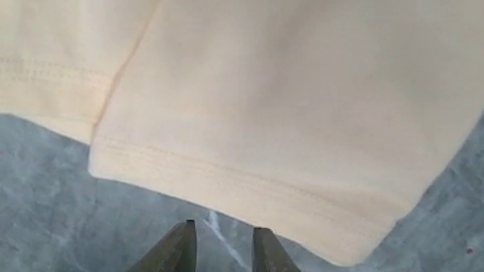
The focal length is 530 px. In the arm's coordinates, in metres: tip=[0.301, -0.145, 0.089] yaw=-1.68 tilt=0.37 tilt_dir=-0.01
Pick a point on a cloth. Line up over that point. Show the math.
Cloth: pixel (274, 36)
Spot straight below the gripper: (237, 135)
Gap right in the picture: about 0.013 m
Gap up in the picture: about 0.040 m
Picture right, in the arm's axes = (cos(yaw), sin(yaw)) = (cos(-1.68), sin(-1.68)) = (-0.109, -0.994)
Picture up, in the arm's axes = (-sin(yaw), cos(yaw)) = (0.994, -0.109)
Move = gap right * picture right + gap up * picture up = 0.013 * (-0.109, -0.994) + 0.040 * (0.994, -0.109) = (0.038, -0.017) m
Goal = tip + move = (0.301, -0.145) + (0.038, -0.017) = (0.339, -0.162) m
Distance to move = sqrt(0.038^2 + (-0.017)^2) = 0.042 m
Lined up before the move (within 0.02 m)? 0.042 >= 0.02, so no
